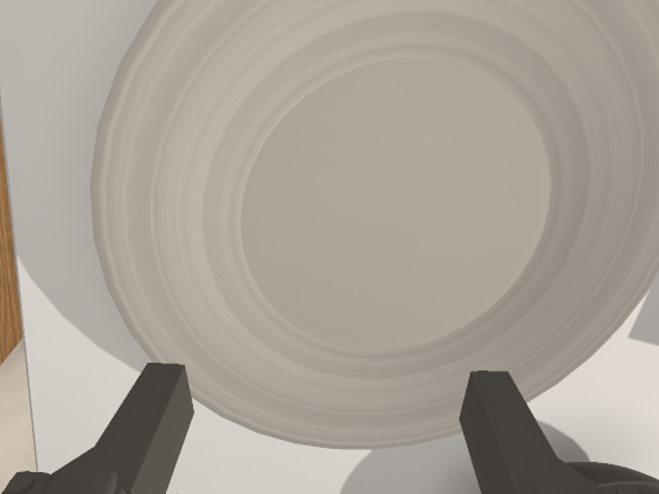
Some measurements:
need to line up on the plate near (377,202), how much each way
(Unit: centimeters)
2.2 centimetres to the right; 2.2 centimetres up

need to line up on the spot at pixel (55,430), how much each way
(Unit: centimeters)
15.4 centimetres to the left; 10.7 centimetres down

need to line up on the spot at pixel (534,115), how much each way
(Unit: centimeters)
8.9 centimetres to the right; 5.9 centimetres up

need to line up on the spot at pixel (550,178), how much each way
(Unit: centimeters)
10.4 centimetres to the right; 3.0 centimetres up

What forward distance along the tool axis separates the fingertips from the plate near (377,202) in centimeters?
9.2 centimetres

